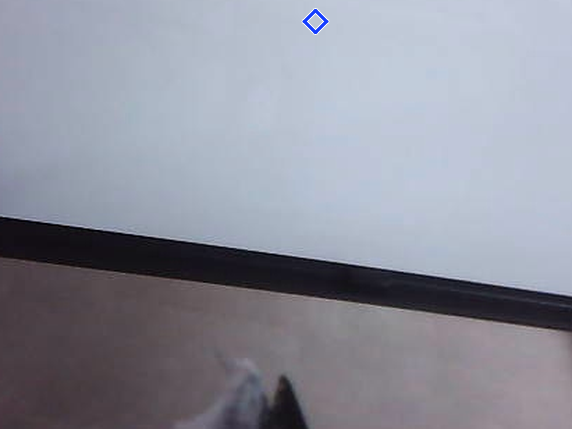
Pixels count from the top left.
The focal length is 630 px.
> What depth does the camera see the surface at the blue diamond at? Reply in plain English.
Relative to the camera, the surface at the blue diamond sits at a depth of 39.9 centimeters.
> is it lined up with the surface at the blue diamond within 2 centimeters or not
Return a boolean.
false
